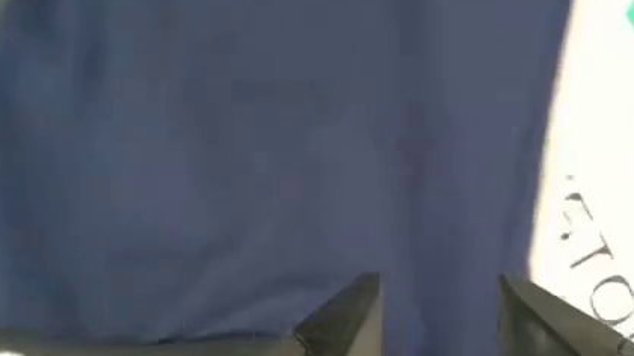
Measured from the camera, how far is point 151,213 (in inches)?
5.92

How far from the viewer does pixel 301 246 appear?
15.3cm

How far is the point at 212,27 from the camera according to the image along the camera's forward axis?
0.530 feet

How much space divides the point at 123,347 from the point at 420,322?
0.283 ft

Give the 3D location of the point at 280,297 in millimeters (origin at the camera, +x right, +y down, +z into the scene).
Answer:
(-11, 37, 149)

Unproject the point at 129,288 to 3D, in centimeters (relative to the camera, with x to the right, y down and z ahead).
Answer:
(-5.3, 3.2, 14.5)

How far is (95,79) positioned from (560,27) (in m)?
0.16

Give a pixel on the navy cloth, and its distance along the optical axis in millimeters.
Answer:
(270, 115), 160 millimeters

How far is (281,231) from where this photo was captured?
0.15m

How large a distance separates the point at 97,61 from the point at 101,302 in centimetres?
7.0

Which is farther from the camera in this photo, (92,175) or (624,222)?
(624,222)

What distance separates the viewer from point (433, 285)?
14.5 cm

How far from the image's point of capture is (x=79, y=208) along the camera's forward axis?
147mm

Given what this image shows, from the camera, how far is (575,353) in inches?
2.44

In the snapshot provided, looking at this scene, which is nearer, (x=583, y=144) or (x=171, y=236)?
(x=171, y=236)

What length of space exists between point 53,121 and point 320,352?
0.12 m

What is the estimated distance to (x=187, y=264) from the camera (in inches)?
5.84
